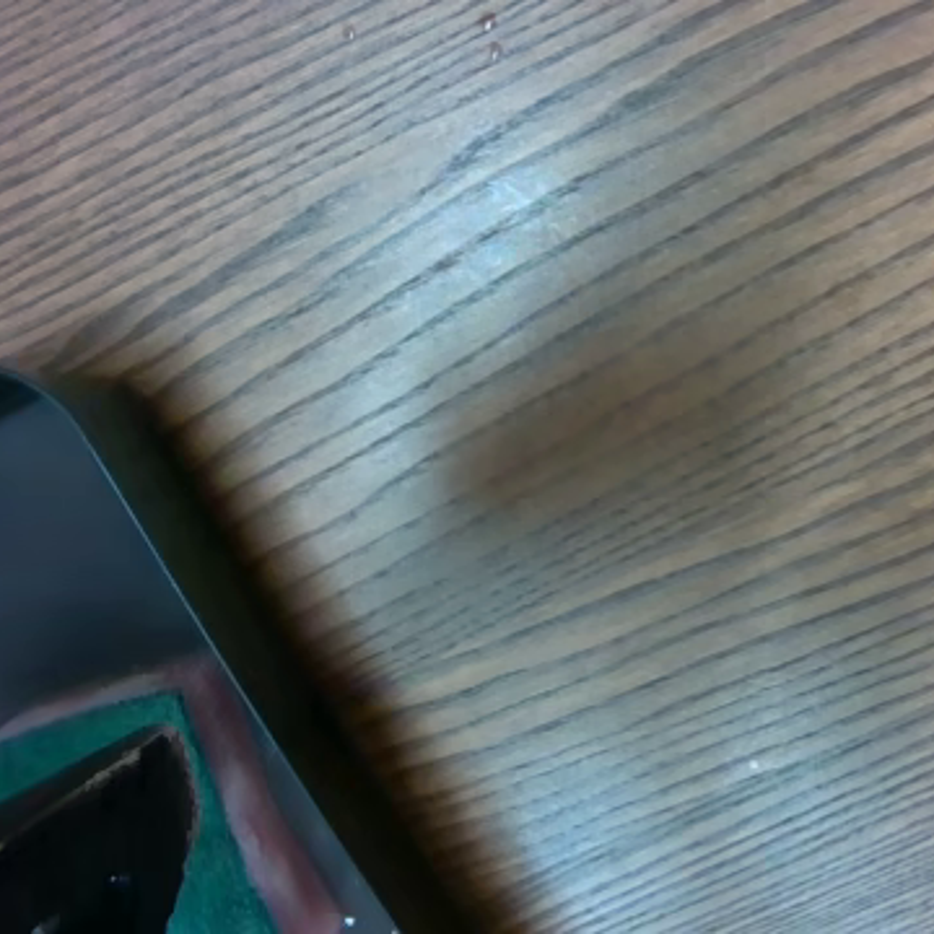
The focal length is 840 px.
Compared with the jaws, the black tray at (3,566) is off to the left.
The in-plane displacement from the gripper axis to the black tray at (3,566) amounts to 6.1 in to the left and 1.7 in down.
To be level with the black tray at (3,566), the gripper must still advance 4.5 in.
